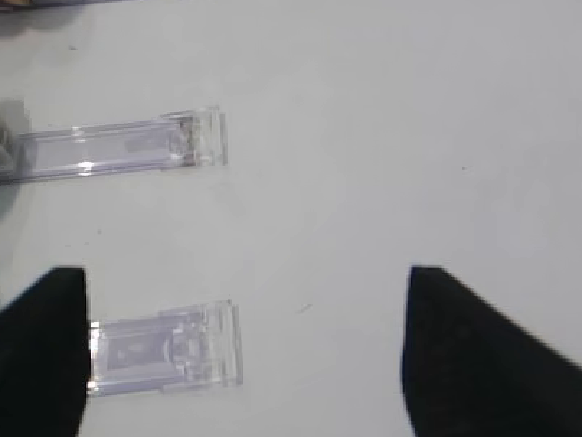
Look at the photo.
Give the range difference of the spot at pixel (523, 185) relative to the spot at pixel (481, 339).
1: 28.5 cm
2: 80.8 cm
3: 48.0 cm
1

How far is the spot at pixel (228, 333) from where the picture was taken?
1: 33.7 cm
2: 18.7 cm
1

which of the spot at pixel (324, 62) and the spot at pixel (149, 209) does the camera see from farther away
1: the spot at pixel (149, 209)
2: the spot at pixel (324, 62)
2

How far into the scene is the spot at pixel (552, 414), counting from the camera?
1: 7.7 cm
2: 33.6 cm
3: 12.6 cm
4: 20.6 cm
1

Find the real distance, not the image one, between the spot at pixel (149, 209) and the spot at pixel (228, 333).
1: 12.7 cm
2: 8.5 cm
2

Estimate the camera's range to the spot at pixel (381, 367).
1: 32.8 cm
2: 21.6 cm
1

